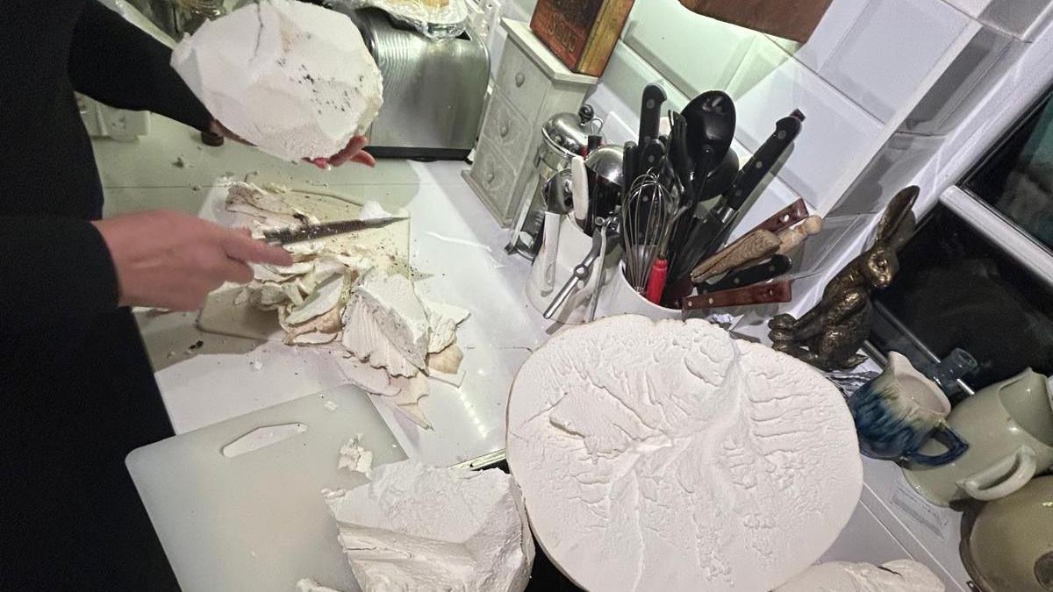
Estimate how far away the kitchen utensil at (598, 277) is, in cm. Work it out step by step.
Endpoints: (607, 220), (591, 321)
Real span ≈ 14.5 cm
Apparent span = sqrt((607 - 591)^2 + (321 - 220)^2) = 102 px
Focal length ≈ 600 px
Distance from the camera = focal length * real span / apparent span = 600 * 14.5 / 102 = 85.3 cm
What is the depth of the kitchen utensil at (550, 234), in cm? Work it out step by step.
Endpoints: (559, 172), (540, 298)
Real span ≈ 19.0 cm
Apparent span = sqrt((559 - 540)^2 + (298 - 172)^2) = 127 px
Distance from the camera = focal length * real span / apparent span = 600 * 19.0 / 127 = 89.8 cm
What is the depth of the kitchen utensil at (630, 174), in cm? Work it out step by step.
Endpoints: (628, 141), (623, 200)
Real span ≈ 7.6 cm
Apparent span = sqrt((628 - 623)^2 + (200 - 141)^2) = 59 px
Distance from the camera = focal length * real span / apparent span = 600 * 7.6 / 59 = 77.3 cm
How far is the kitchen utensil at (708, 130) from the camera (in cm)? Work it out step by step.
Endpoints: (709, 90), (709, 170)
Real span ≈ 9.9 cm
Apparent span = 170 - 90 = 80 px
Distance from the camera = focal length * real span / apparent span = 600 * 9.9 / 80 = 74.2 cm
